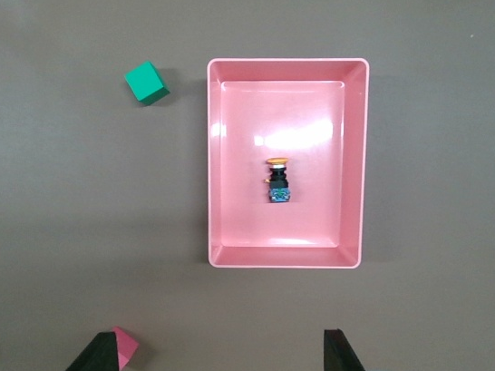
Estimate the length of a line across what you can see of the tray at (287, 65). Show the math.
Real span ≈ 33.1 cm
Opposite edges: (288, 59), (288, 268)
Span in the image = 268 - 59 = 209 px
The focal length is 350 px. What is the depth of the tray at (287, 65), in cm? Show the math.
Distance from the camera = focal length × real span / span in the image = 350 × 33.1 / 209 = 55.4 cm
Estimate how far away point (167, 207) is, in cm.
65.2
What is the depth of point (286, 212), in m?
0.646
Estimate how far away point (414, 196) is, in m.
0.634
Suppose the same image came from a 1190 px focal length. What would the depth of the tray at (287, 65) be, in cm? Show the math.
Distance from the camera = focal length × real span / span in the image = 1190 × 33.1 / 209 = 188.5 cm
